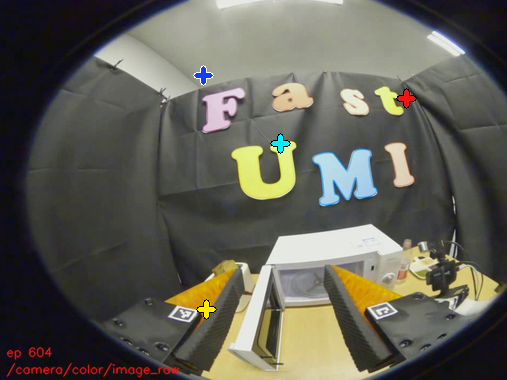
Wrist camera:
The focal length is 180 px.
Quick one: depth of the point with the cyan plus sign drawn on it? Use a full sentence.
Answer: Relative to the camera, the point with the cyan plus sign drawn on it sits at a depth of 90.1cm.
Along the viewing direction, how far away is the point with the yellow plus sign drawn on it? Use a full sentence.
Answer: The range from the camera to the point with the yellow plus sign drawn on it is 7.6cm.
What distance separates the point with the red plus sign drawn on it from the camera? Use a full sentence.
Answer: The point with the red plus sign drawn on it is at a depth of 71.8cm.
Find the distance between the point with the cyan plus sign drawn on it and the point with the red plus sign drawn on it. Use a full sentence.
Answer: The actual distance between the point with the cyan plus sign drawn on it and the point with the red plus sign drawn on it is close to 113.0cm.
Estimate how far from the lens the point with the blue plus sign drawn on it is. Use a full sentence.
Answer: In this image, the depth of the point with the blue plus sign drawn on it is roughly 219.1cm.
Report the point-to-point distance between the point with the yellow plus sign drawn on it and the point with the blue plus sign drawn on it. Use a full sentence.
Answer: The Euclidean distance from the point with the yellow plus sign drawn on it to the point with the blue plus sign drawn on it measures 322.1cm.
